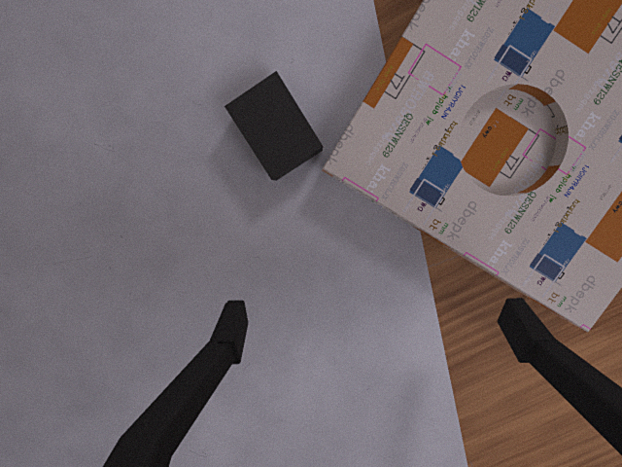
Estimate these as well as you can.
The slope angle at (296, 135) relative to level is 0 deg.
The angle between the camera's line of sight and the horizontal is 83 deg.
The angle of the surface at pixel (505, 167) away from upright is 90 deg.
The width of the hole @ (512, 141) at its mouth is 0.05 m.
